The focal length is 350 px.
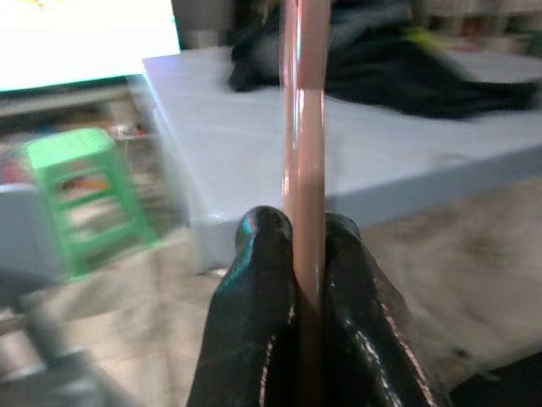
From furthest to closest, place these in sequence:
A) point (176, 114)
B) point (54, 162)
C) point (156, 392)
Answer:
point (54, 162), point (156, 392), point (176, 114)

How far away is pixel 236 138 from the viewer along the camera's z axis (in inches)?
15.33

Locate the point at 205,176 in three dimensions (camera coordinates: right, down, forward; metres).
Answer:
(-0.059, -0.024, 0.314)

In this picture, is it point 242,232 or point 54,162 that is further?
point 54,162

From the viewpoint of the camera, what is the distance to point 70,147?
3.590ft

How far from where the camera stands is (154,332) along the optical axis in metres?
0.992

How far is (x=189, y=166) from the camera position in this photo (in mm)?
332

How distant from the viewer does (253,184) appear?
30.1 centimetres

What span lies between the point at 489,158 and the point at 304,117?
35.3 centimetres

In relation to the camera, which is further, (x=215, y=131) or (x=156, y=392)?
(x=156, y=392)

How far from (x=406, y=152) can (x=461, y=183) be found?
0.064 meters

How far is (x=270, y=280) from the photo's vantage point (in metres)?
0.064

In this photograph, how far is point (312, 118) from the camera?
3.18 inches

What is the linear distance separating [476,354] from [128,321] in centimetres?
97.5

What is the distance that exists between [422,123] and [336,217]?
39.5 cm

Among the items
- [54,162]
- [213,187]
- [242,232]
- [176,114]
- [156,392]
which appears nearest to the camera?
[242,232]

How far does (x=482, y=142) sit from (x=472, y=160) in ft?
0.170

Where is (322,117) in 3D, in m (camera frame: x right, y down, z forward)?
(0.012, -0.020, 0.082)

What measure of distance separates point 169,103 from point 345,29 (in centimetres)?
28.3

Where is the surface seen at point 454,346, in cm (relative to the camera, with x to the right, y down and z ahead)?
(49.2, 38.2, 91.7)

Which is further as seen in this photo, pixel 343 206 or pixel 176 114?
pixel 176 114

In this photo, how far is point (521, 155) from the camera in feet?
1.234

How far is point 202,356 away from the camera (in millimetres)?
59
